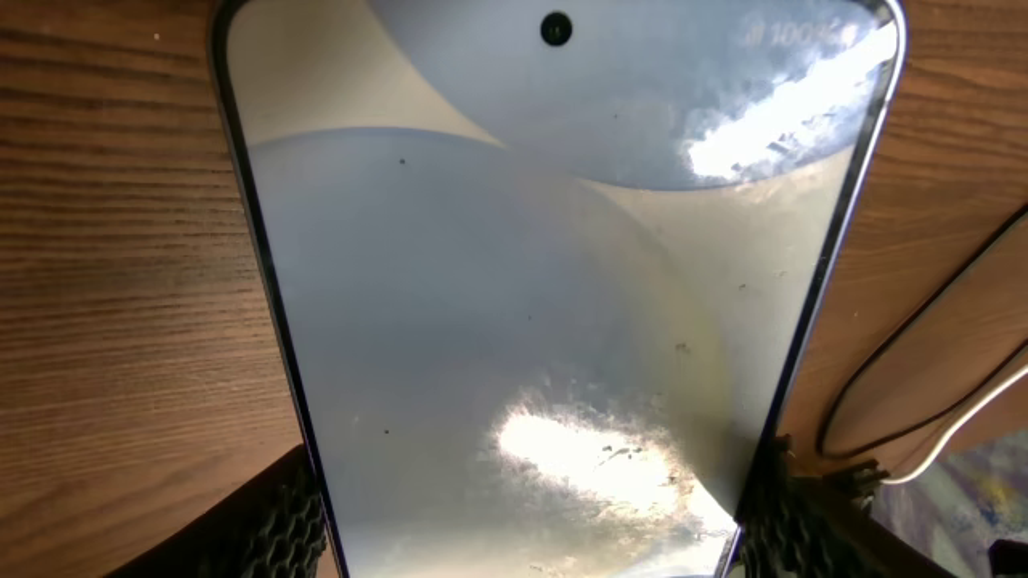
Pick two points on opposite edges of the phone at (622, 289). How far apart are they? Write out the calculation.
True size ≈ 7.5 cm
Edges: (267, 289), (821, 289)
Size in the image = 821 − 267 = 554 px
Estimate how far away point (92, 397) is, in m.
0.163
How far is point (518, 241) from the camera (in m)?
0.068
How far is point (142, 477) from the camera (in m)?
0.192
